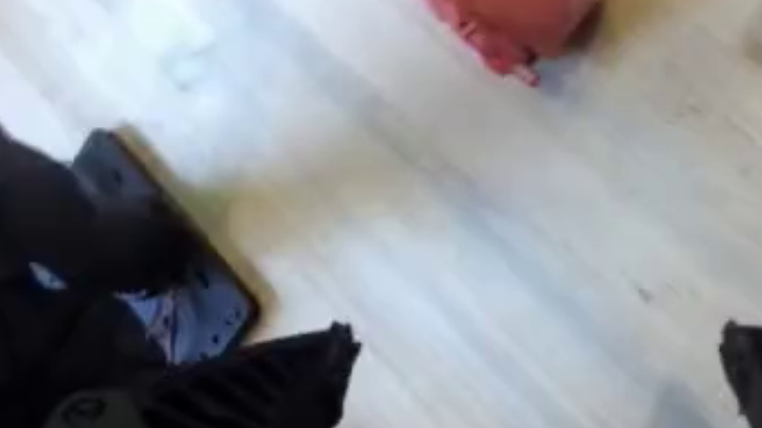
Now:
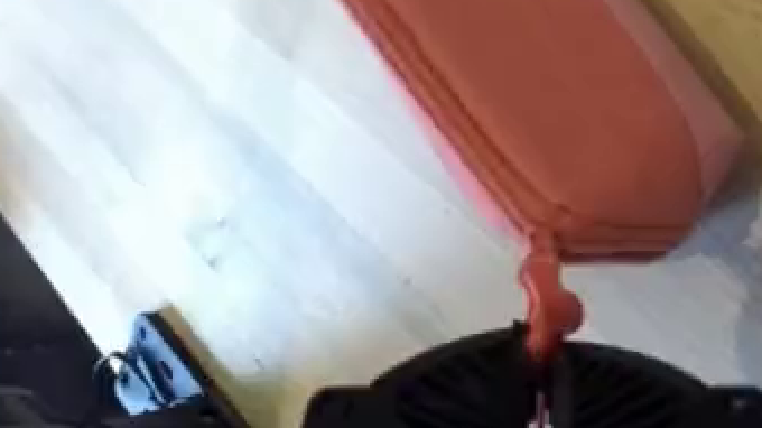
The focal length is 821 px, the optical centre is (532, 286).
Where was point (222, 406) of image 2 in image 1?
[171, 206]
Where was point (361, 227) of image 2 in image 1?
[340, 54]
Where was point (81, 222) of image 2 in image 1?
[39, 56]
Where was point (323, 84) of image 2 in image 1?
out of view
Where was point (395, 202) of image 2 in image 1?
[375, 34]
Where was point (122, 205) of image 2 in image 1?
[91, 39]
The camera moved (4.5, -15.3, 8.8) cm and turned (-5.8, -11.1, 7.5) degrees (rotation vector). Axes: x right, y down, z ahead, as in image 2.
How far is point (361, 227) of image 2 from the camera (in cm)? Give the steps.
Match in image 1: (340, 54)
Lens distortion: small
Corrected for the turn = (340, 54) rotated by (5.8, 11.1, -7.5) degrees = (465, -13)
Disparity in y = -13 - 227 = -240 px
Pixels from centre = -13 - 286 = -299 px
Depth = (focal length * move down - pixels from centre * move ahead) / disparity = (821 * (-15.3) - (-299) * 8.8) / (-240) = (-12561.3 - (-2631.2)) / (-240) = -9930.1 / (-240) = 41.4 cm
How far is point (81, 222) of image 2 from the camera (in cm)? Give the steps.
Match in image 1: (39, 56)
Lens distortion: small
Corrected for the turn = (39, 56) rotated by (5.8, 11.1, -7.5) degrees = (196, 43)
Disparity in y = 43 - 222 = -179 px
Pixels from centre = 43 - 286 = -243 px
Depth = (focal length * move down - pixels from centre * move ahead) / disparity = (821 * (-15.3) - (-243) * 8.8) / (-179) = (-12561.3 - (-2138.4)) / (-179) = -10422.9 / (-179) = 58.2 cm
